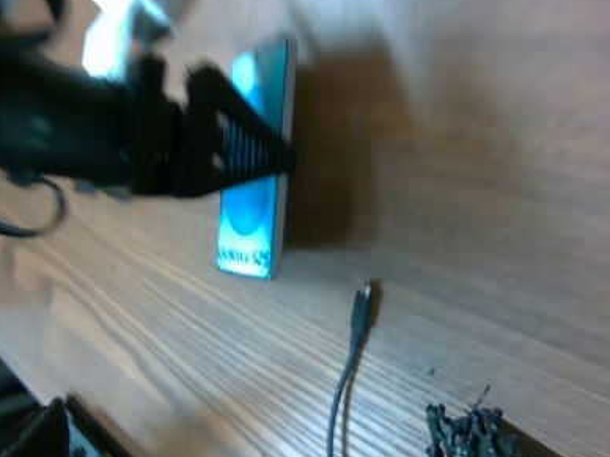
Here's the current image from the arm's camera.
Seen from the wrist camera, the phone is offset from the fingertips by 0.4 inches left.
The remaining forward travel before the fingers are even with the phone is 8.5 inches.
